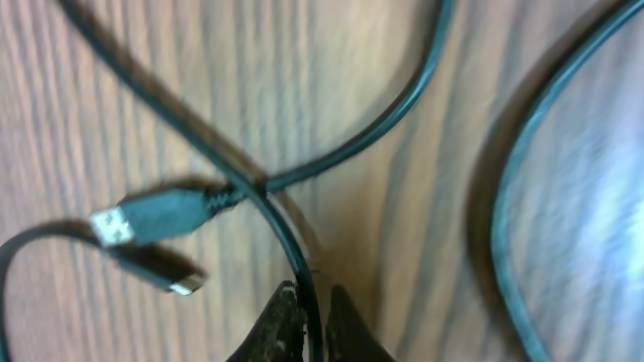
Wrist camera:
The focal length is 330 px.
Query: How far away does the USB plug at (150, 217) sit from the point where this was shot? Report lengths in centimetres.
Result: approx. 10.6 cm
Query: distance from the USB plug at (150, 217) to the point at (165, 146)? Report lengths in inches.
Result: approx. 1.0 in
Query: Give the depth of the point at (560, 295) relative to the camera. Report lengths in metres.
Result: approx. 0.089 m
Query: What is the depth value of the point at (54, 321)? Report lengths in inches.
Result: approx. 5.7 in
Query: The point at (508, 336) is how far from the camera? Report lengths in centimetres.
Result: approx. 9.4 cm
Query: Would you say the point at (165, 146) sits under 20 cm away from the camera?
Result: yes
